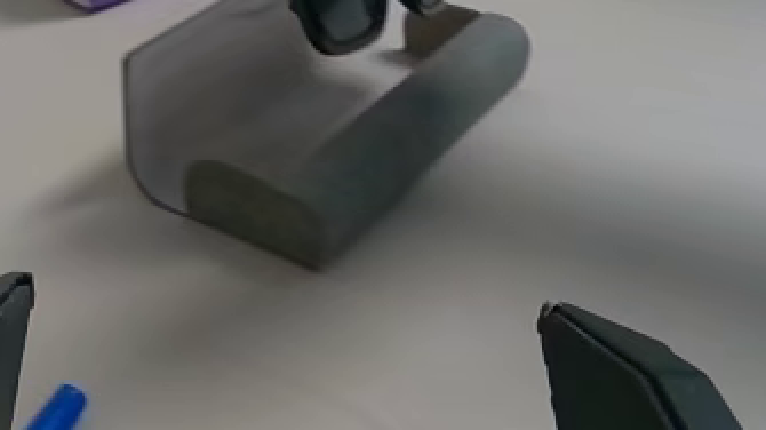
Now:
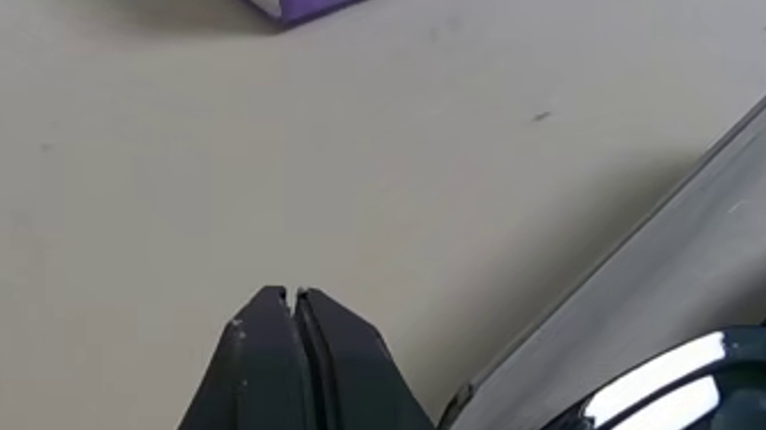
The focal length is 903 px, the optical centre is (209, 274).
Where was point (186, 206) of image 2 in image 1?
[41, 90]
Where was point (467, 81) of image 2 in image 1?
hidden
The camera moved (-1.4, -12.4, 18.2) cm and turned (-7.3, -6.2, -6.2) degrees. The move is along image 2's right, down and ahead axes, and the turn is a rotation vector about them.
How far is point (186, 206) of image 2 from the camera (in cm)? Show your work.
In image 1: (41, 90)
Lens distortion: small
Without the rotation = (41, 90) rotated by (7.3, 6.2, 6.2) degrees = (164, -43)
Parallax in y = -43 - 206 = -249 px
Pixels from centre = -43 - 274 = -317 px
Depth = (focal length · move down - pixels from centre · move ahead) / parallax = (903 · (-12.4) - (-317) · 18.2) / (-249) = (-11197.2 - (-5769.4)) / (-249) = -5427.8 / (-249) = 21.8 cm
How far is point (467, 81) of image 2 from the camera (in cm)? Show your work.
In image 1: hidden, so can't triangulate
Depth ≈ 24.5 cm
